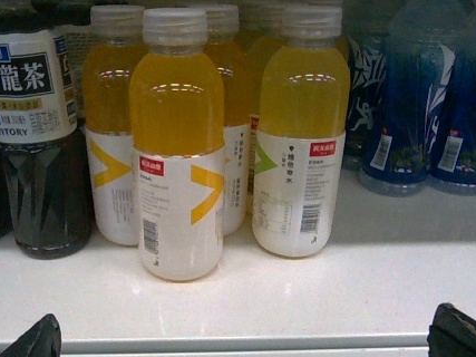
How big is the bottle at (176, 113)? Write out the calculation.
Physical size ≈ 18.1 cm
Opposite edges: (176, 8), (176, 280)
Size in pixels = 280 - 8 = 272 px
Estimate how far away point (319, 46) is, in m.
0.298
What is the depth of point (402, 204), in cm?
44.9
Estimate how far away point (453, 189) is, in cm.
46.7
